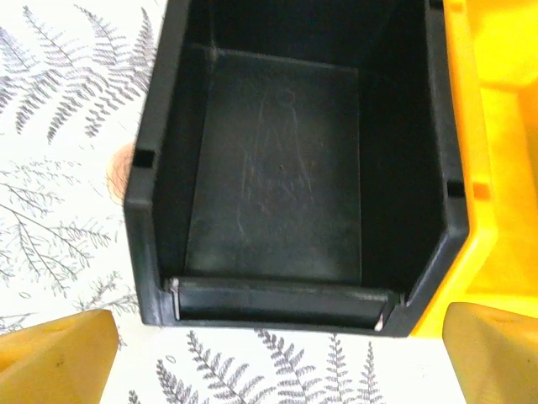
The black rectangular plastic bin at [296, 197] sits on which side of the fingers, left or right? Right
what correction lines the end effector up with the yellow bin at [492, 34]? horizontal and vertical
A rough figure will do. Right 0.13 m; up 0.08 m
